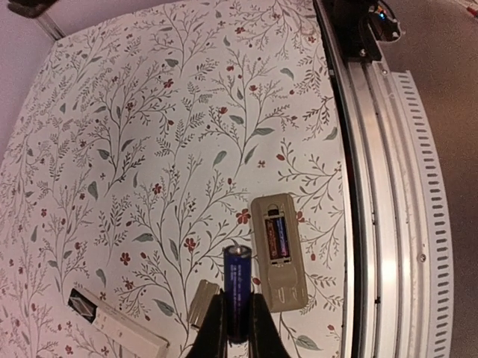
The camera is thirty centimetres above the table.
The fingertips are nineteen centimetres off the table.
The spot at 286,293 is two centimetres above the table.
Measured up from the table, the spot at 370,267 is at zero centimetres.
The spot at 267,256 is two centimetres above the table.
